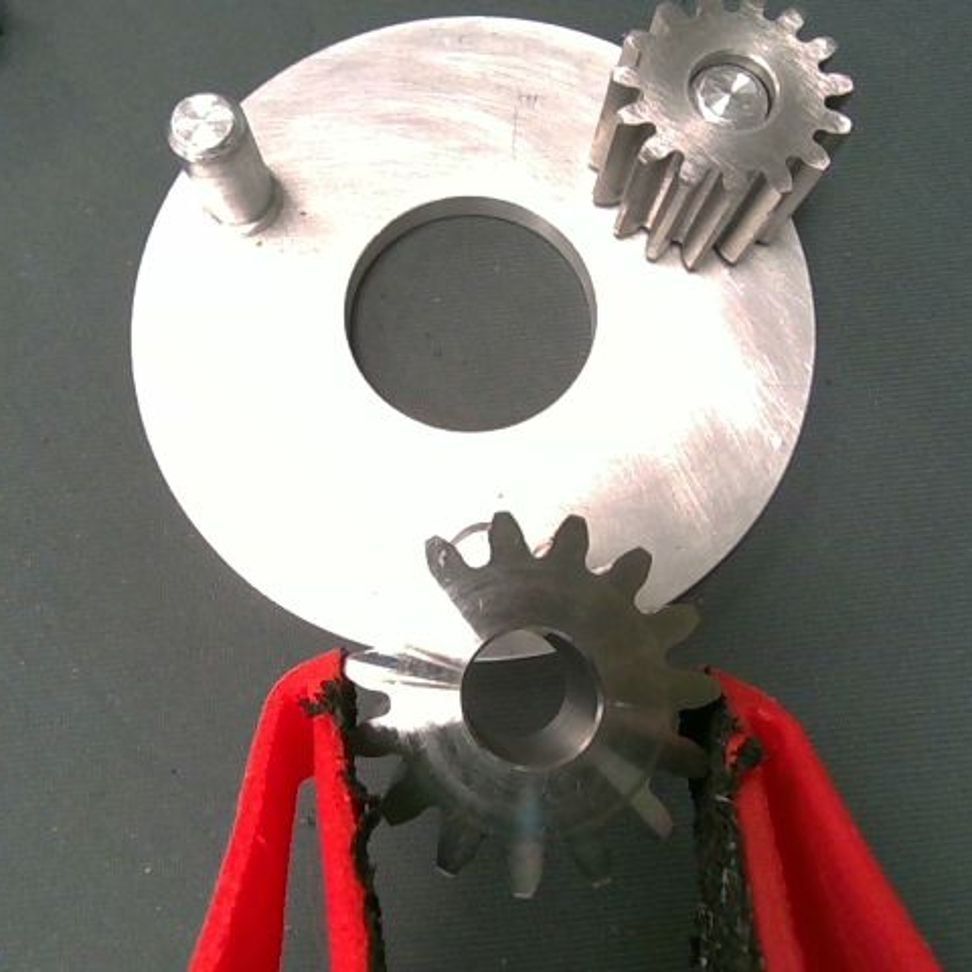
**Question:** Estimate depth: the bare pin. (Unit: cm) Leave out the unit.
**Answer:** 13.6

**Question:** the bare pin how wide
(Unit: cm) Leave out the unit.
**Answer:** 1.3

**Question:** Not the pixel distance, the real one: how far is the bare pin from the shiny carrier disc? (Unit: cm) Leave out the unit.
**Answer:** 5.0

